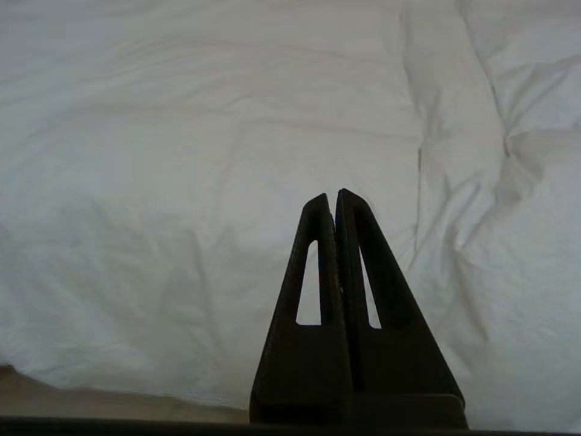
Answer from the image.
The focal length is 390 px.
Prompt: Depth to the spot at pixel (552, 171), please.
Response: It's 20.6 inches away.

Prompt: Give me the depth of the spot at pixel (165, 306).
Response: Looks like 23.0 inches.

Prompt: Determine whether the spot at pixel (389, 94) or the spot at pixel (147, 148) is closer to the camera.
Response: Going with the spot at pixel (147, 148).

Prompt: distance camera the spot at pixel (336, 53)
Response: About 32.6 inches from the camera.

Prompt: what depth is the spot at pixel (144, 103) at
Response: Roughly 26.0 inches from the viewpoint.

Prompt: Camera distance of the spot at pixel (17, 223)?
Response: Estimated at 21.5 inches.

